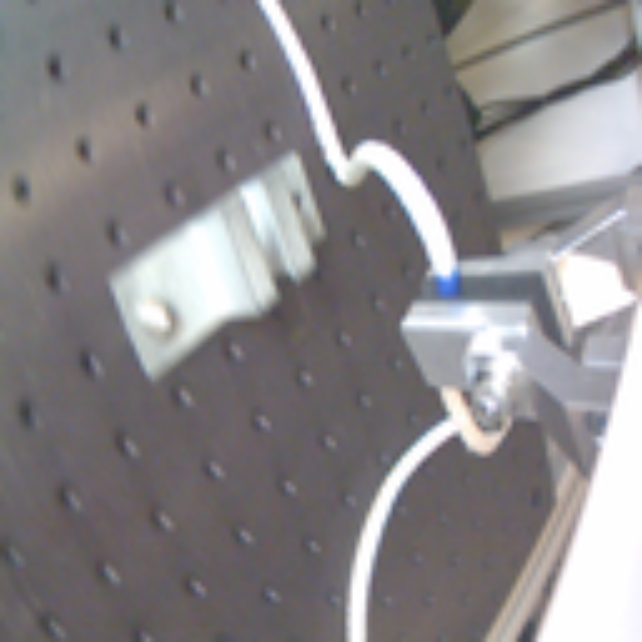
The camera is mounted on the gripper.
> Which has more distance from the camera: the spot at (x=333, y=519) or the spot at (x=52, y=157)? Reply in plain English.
Out of the spot at (x=52, y=157) and the spot at (x=333, y=519), the one further from the camera is the spot at (x=333, y=519).
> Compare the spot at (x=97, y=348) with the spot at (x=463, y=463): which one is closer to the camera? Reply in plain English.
When the spot at (x=97, y=348) and the spot at (x=463, y=463) are compared by distance to the camera, the closer is the spot at (x=97, y=348).
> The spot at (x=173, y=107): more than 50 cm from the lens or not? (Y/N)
N
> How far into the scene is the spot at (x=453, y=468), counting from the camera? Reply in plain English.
The spot at (x=453, y=468) is at a depth of 28.2 cm.
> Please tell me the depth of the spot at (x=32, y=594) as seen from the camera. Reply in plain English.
Along the camera's viewing axis, the spot at (x=32, y=594) is 15.3 cm out.
